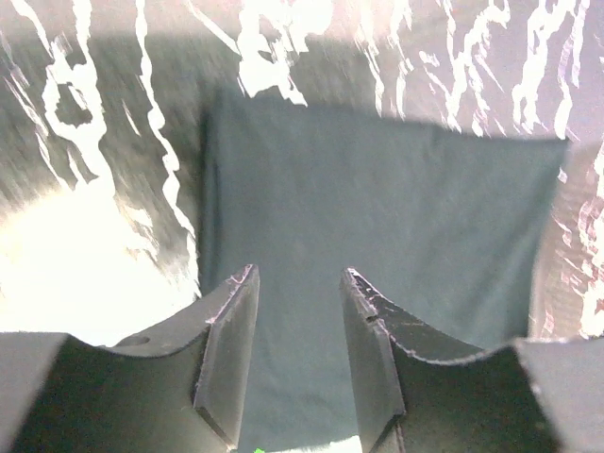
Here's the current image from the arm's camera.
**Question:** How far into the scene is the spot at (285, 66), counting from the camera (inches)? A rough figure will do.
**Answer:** 9

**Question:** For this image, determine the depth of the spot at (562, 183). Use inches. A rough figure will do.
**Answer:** 13

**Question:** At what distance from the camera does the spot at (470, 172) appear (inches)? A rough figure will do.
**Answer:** 11

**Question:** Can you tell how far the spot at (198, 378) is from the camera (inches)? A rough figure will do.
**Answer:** 3

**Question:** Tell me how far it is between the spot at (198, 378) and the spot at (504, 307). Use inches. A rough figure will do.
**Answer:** 13

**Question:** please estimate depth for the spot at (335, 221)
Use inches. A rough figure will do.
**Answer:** 10

